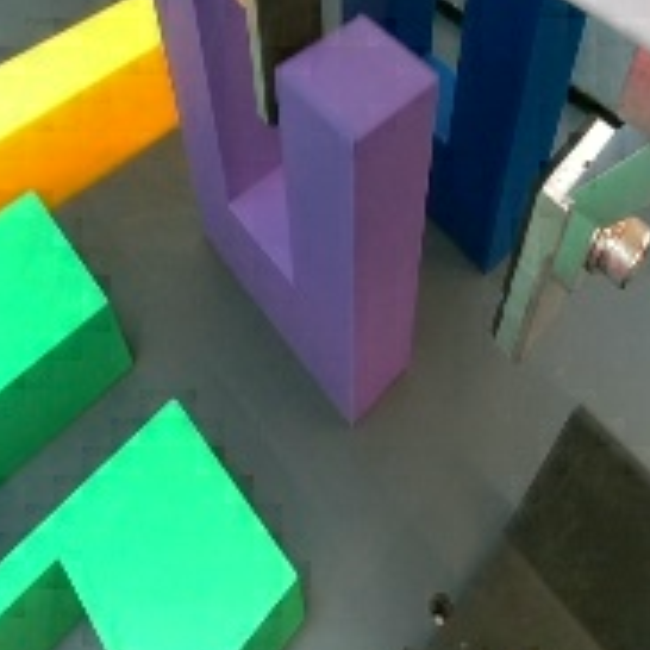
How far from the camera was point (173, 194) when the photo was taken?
269mm

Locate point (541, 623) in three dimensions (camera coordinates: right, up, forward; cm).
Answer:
(6.6, -6.8, 16.8)

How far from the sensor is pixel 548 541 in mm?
171

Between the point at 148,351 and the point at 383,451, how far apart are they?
0.099 meters

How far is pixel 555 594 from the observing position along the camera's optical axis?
17.1cm

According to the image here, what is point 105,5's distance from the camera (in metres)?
0.308

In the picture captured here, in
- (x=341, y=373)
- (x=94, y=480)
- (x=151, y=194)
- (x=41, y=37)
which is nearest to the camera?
(x=94, y=480)

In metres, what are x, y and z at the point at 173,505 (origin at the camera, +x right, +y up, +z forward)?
(-0.044, -0.039, 0.165)

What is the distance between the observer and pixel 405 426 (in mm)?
208

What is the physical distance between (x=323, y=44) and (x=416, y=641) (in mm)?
136

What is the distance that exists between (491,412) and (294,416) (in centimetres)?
7.4

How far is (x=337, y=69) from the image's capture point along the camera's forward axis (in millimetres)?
142

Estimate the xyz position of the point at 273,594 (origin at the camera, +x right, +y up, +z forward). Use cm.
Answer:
(-1.4, -5.4, 15.3)

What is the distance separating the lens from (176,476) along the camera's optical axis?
6.67 inches

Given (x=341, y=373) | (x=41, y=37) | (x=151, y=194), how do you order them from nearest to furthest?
(x=341, y=373)
(x=151, y=194)
(x=41, y=37)

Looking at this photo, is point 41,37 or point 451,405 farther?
point 41,37

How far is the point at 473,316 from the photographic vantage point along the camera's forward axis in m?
0.230

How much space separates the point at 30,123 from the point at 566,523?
237 millimetres

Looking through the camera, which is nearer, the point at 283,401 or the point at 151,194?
the point at 283,401

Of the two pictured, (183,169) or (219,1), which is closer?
(219,1)

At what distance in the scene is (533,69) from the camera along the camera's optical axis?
17.8cm

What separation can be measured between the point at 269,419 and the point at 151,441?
49mm

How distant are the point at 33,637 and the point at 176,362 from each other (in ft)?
0.278
